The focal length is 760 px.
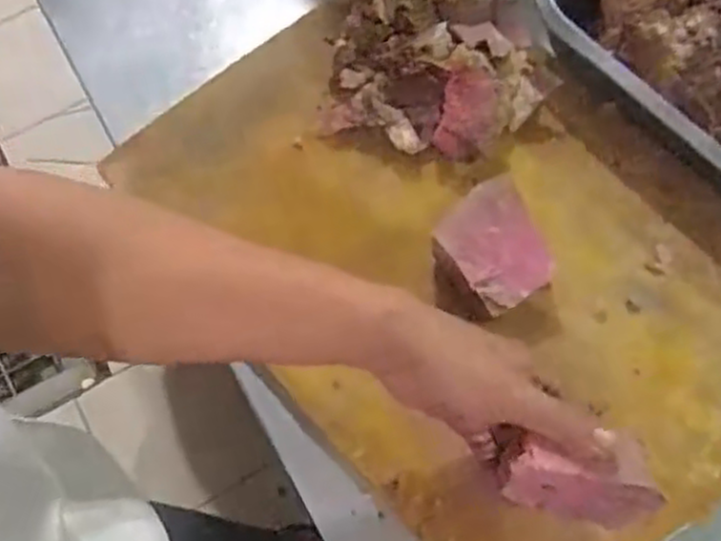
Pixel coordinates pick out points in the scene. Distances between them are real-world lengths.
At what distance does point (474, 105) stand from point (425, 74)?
0.144ft

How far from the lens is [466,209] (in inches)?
19.67

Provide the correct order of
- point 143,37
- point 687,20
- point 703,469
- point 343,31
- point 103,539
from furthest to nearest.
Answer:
1. point 143,37
2. point 343,31
3. point 687,20
4. point 703,469
5. point 103,539

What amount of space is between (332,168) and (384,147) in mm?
42

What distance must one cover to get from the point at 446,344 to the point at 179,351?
13.3cm

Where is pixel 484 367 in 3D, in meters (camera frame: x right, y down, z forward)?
(0.063, 0.049, 0.380)

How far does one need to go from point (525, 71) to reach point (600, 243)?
14.6 cm

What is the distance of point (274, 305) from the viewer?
37.9 cm

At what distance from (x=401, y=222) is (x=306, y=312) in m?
0.190

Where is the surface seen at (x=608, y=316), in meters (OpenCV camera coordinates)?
(0.169, 0.031, 0.506)

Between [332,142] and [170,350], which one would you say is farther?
[332,142]

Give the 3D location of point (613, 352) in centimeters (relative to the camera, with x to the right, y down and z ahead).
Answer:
(17.0, 5.5, 49.6)

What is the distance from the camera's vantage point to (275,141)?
23.10 inches

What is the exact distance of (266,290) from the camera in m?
0.376

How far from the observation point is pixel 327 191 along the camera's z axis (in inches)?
22.53

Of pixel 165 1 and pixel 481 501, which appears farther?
pixel 165 1

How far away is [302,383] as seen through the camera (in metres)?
0.517

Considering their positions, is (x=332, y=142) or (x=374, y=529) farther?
(x=332, y=142)

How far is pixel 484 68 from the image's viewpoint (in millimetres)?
556

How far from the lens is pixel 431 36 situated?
0.567m

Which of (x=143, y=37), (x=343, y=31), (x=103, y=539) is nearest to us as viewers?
(x=103, y=539)

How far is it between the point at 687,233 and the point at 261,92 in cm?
33.8

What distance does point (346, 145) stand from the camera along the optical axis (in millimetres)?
577
